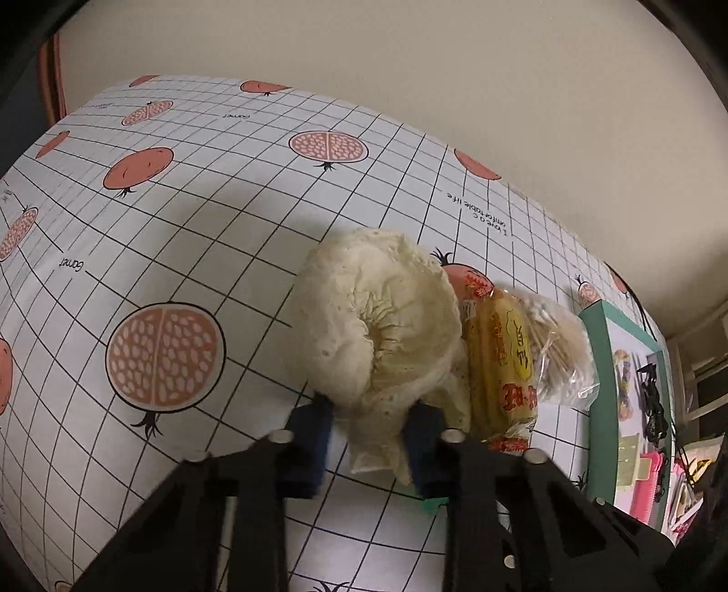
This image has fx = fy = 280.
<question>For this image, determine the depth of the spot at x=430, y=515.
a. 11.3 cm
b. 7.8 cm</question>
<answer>a</answer>
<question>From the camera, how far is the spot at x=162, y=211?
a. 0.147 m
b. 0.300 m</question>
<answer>a</answer>
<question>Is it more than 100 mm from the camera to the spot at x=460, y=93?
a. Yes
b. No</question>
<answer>a</answer>
